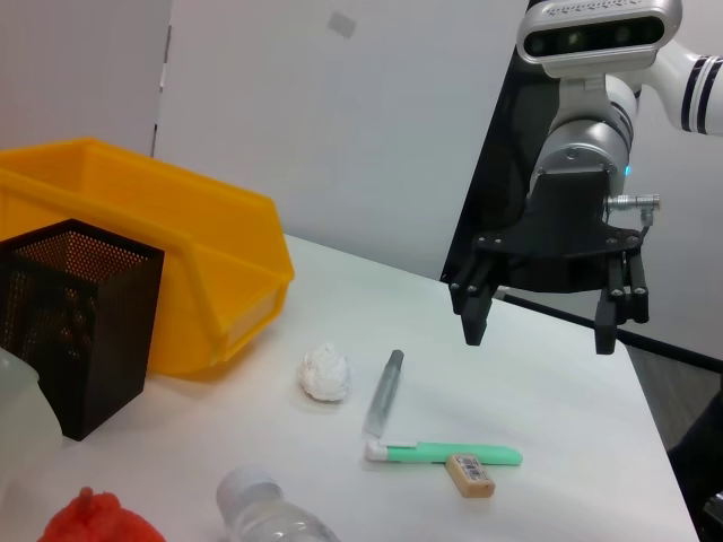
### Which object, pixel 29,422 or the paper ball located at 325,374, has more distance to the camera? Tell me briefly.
Looks like the paper ball located at 325,374.

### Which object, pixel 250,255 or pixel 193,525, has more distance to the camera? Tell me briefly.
Looks like pixel 250,255.

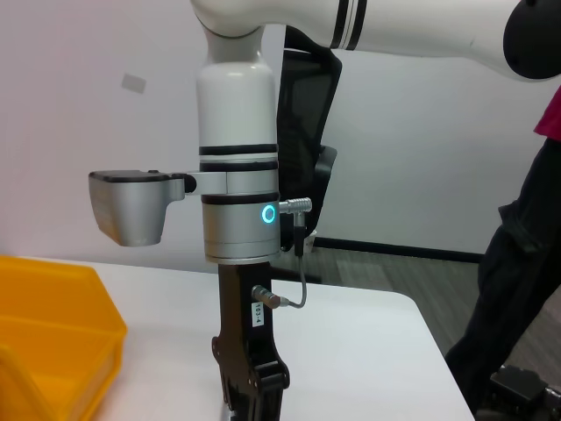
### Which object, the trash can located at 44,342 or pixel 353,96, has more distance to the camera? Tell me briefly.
Looks like pixel 353,96.

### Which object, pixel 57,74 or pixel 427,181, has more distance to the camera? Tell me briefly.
Looks like pixel 427,181.

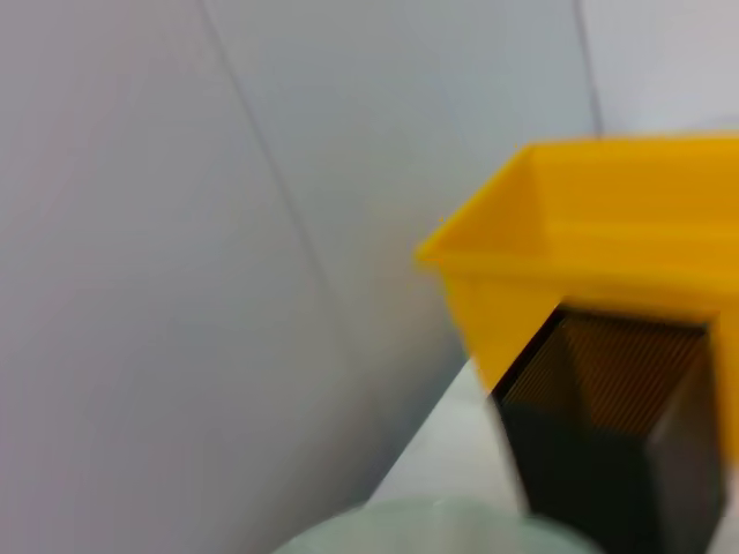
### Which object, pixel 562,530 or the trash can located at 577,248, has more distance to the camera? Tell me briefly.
Looks like the trash can located at 577,248.

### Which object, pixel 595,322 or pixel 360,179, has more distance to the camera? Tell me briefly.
Looks like pixel 360,179.

